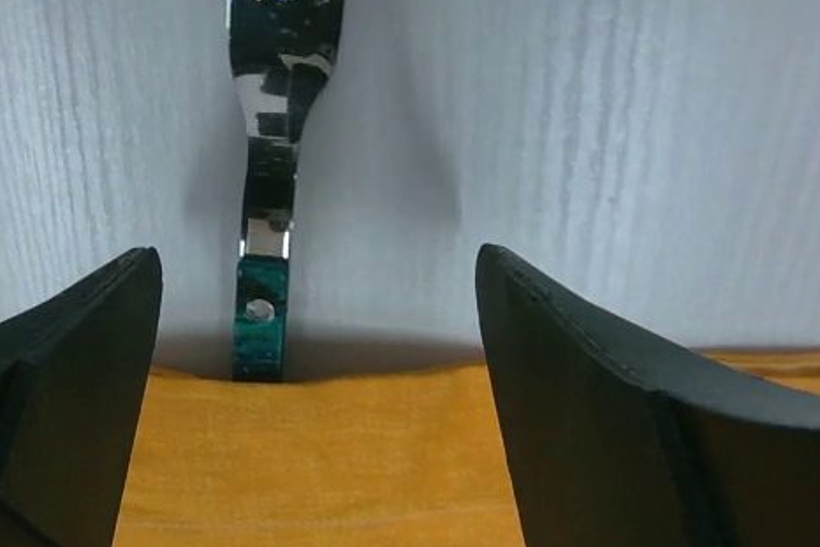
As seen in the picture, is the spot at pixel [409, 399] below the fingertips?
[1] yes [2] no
1
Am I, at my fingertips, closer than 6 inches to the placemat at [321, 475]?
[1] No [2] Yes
2
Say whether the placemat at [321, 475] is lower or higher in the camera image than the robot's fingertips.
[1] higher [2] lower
2
